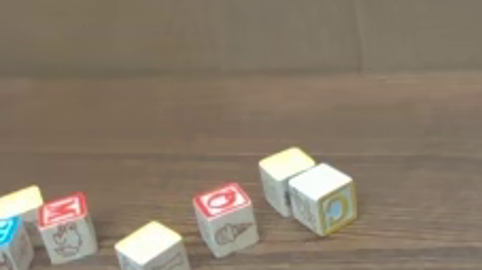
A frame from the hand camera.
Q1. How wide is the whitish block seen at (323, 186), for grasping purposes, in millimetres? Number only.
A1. 39

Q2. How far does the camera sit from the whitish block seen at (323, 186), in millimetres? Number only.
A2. 425

